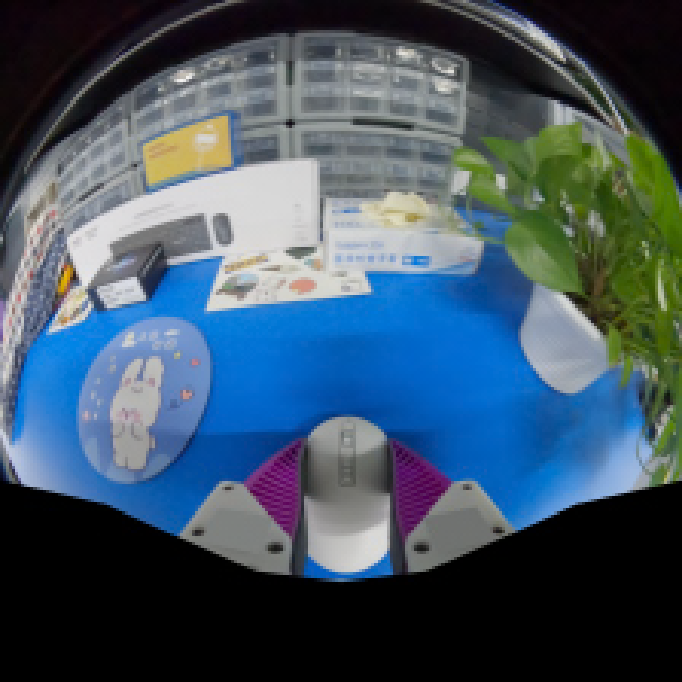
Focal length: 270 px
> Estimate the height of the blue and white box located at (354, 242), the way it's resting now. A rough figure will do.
approx. 7 centimeters
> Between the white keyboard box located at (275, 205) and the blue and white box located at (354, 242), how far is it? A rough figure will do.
approx. 13 centimeters
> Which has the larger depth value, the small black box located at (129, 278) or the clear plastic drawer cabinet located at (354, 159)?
the clear plastic drawer cabinet
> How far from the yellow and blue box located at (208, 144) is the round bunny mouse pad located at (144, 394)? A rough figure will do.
approx. 32 centimeters
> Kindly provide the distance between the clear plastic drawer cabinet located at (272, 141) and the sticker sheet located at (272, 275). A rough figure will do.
approx. 22 centimeters
